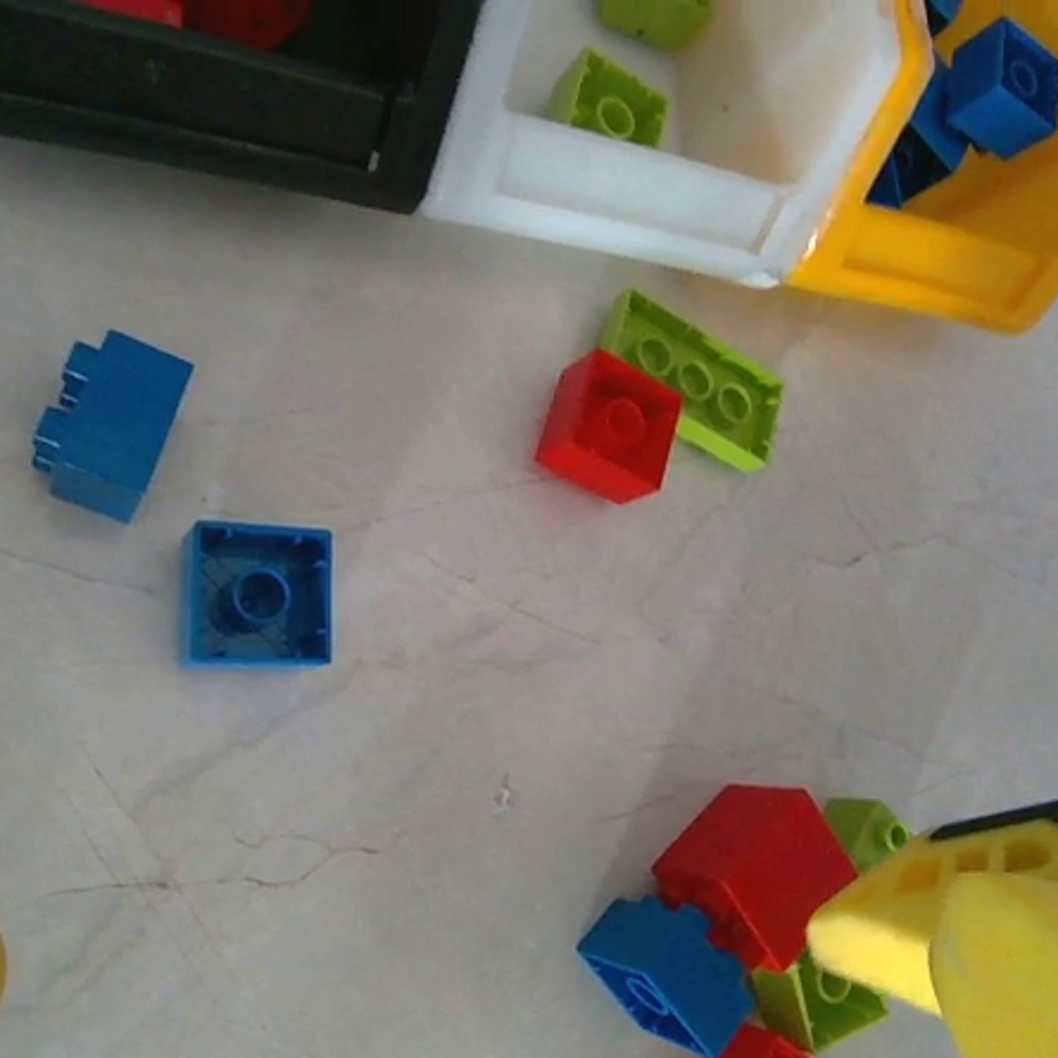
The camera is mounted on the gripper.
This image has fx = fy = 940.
Question: To slide the lime green brick at (733, 398) away from the centre of the photo, which side of it should I push, right or left?
Answer: left

Question: In standard image pixel coordinates, would the check x(the glossy blue studded brick at (257, 612)) > x(the blue lego at (98, 441)) pass?
Answer: yes

Question: Suppose the lime green brick at (733, 398) is centered in the frame; which way should the camera turn to center the blue lego at (98, 441) instead, left or right?
Answer: left

Question: To bring the camera into contact with one of the blue lego at (98, 441) or the lime green brick at (733, 398), which needs less travel?
Answer: the blue lego

